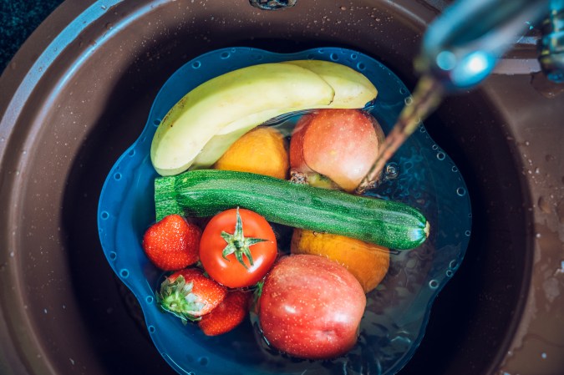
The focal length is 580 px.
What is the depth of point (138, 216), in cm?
46.0
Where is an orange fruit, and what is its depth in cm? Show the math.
Location: (345, 255)
Opposite edges: (292, 235), (387, 271)
Size in pixels = √((387 - 292)² + (271 - 235)²) = 102 px
Physical size ≈ 7.7 cm
Distance = focal length · physical size / size in pixels = 580 · 7.7 / 102 = 43.8 cm
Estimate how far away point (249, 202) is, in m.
0.429
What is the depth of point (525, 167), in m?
0.399
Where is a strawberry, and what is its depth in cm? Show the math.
Location: (190, 294)
Opposite edges: (158, 294), (226, 294)
Size in pixels = 226 - 158 = 68 px
Physical size ≈ 4.9 cm
Distance = focal length · physical size / size in pixels = 580 · 4.9 / 68 = 41.8 cm
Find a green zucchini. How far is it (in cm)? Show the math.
Location: (292, 205)
Opposite edges: (154, 184), (428, 227)
Size in pixels = √((428 - 154)² + (227 - 184)²) = 277 px
Physical size ≈ 20.4 cm
Distance = focal length · physical size / size in pixels = 580 · 20.4 / 277 = 42.7 cm
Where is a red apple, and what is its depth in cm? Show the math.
Location: (311, 307)
Opposite edges: (269, 273), (354, 343)
Size in pixels = √((354 - 269)² + (343 - 273)²) = 110 px
Physical size ≈ 7.6 cm
Distance = focal length · physical size / size in pixels = 580 · 7.6 / 110 = 40.1 cm
